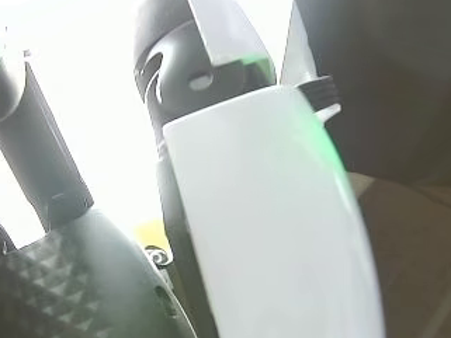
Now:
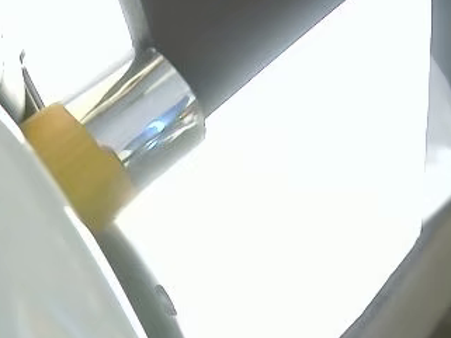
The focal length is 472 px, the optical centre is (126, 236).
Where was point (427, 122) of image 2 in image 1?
[285, 66]
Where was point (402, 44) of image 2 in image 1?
out of view
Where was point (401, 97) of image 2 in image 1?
[264, 29]
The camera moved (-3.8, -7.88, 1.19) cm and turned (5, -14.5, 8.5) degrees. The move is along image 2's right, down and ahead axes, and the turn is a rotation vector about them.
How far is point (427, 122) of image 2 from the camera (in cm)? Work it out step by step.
Match in image 1: (285, 66)
Lens distortion: too large to triangulate
Estimated depth ≈ 57.6 cm
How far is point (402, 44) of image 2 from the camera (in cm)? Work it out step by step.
Match in image 1: out of view, so can't triangulate
Estimated depth ≈ 46.4 cm
